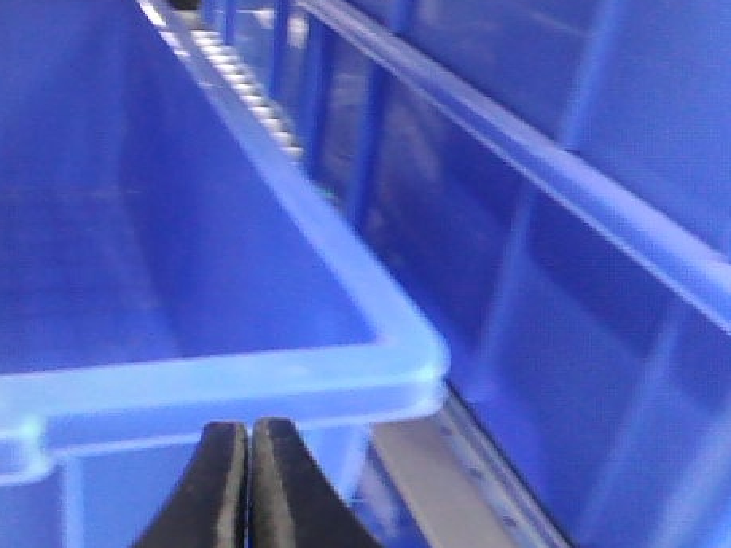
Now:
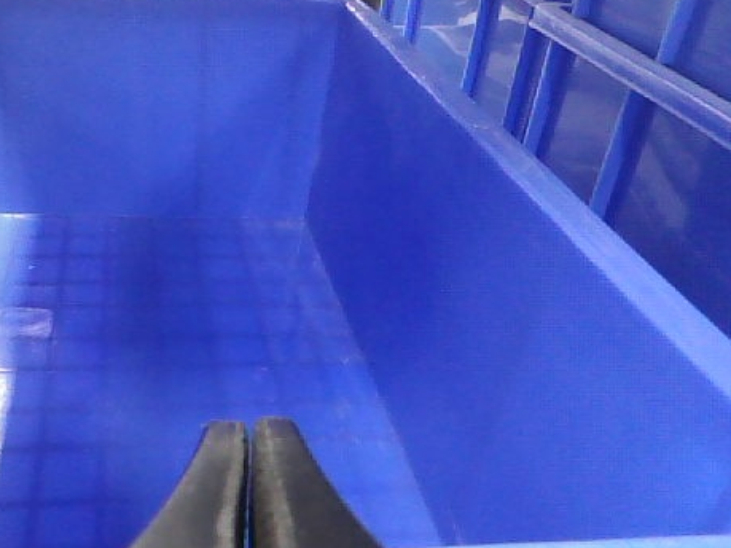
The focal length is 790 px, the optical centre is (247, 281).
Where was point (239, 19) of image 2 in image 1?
out of view
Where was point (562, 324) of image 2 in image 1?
[258, 239]
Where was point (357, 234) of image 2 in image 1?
[150, 194]
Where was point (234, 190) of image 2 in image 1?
[46, 162]
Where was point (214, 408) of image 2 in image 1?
[13, 354]
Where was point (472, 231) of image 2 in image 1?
[211, 175]
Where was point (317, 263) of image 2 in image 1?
[125, 226]
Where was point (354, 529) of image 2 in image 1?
on the gripper
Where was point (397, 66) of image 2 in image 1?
[164, 38]
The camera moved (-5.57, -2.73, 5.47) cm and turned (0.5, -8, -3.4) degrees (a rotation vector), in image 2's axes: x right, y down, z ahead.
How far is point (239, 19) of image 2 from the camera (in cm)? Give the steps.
In image 1: out of view, so can't triangulate
Depth by eye ≈ 52.9 cm
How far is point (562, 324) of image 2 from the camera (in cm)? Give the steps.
In image 1: (258, 239)
Lens distortion: small
Corrected for the turn = (258, 239) rotated by (-0.5, 8, 3.4) degrees = (371, 249)
Parallax in x = 371 - 562 = -191 px
Pixels from centre = 371 - 247 = 124 px
Depth = (focal length * move right - pixels from centre * move ahead) / parallax = (790 * (-5.57) - 124 * 5.47) / (-191) = (-4400.3 - 678.28) / (-191) = -5078.58 / (-191) = 26.6 cm
